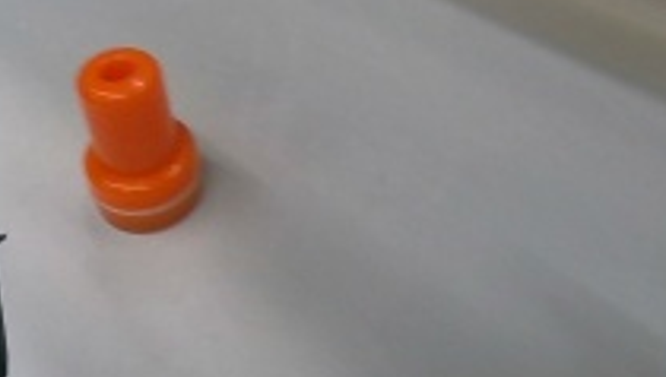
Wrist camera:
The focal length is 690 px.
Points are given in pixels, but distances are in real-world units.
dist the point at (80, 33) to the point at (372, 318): 13.1 cm
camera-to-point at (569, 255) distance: 15.4 cm
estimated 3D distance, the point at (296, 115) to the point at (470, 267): 6.2 cm
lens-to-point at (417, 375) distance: 13.4 cm
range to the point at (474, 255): 15.4 cm
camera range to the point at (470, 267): 15.1 cm
